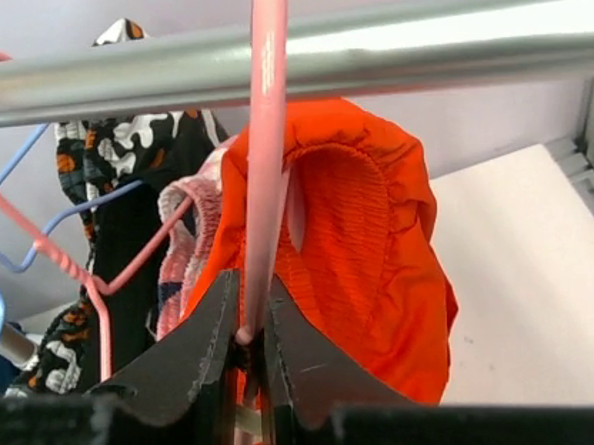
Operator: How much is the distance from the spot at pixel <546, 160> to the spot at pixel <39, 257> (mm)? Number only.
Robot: 655
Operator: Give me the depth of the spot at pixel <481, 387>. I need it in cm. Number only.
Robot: 60.0
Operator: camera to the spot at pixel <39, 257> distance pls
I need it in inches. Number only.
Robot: 25.5
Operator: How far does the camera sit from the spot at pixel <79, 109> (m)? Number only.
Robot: 0.152
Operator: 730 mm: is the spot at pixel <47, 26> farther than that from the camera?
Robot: no
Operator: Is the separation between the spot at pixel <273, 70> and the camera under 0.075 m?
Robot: no
